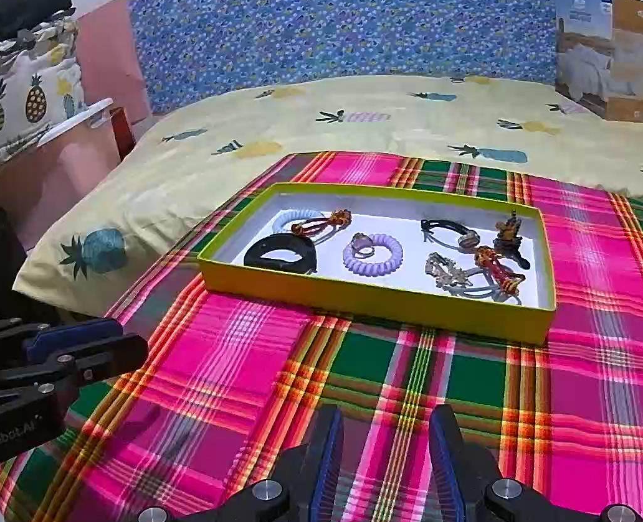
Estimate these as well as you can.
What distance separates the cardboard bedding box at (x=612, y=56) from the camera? 35.6 in.
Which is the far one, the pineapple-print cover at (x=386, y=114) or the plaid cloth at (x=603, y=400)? The pineapple-print cover.
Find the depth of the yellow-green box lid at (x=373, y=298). 10.3 in.
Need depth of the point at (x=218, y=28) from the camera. 50.0 in.
